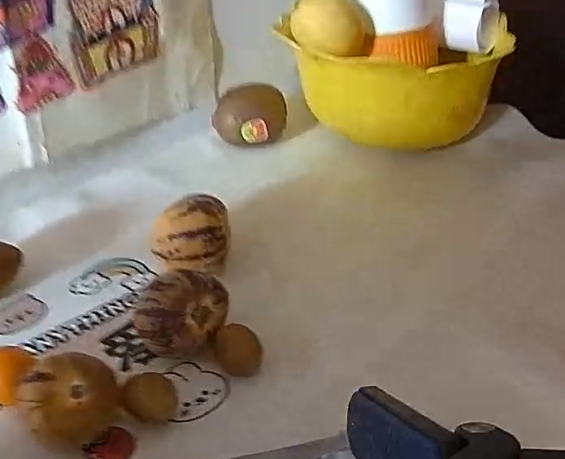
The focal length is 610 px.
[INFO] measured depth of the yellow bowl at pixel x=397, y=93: 46.0 cm
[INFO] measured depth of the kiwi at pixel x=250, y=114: 51.5 cm
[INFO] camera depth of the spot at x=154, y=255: 41.8 cm
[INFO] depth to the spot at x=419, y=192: 47.3 cm
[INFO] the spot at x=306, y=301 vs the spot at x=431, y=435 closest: the spot at x=431, y=435
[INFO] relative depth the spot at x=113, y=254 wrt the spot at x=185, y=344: 10.0 cm
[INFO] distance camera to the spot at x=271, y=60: 58.6 cm
